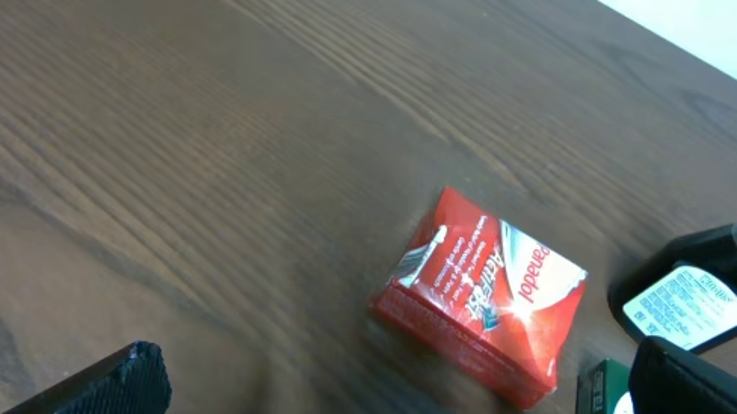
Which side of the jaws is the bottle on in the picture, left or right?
right

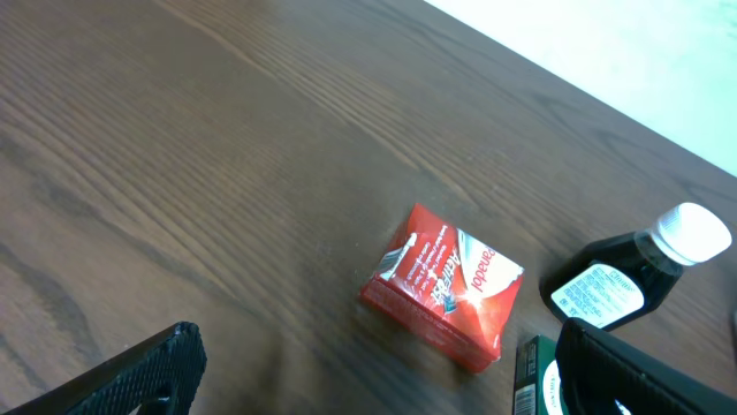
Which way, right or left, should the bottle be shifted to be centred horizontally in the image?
left

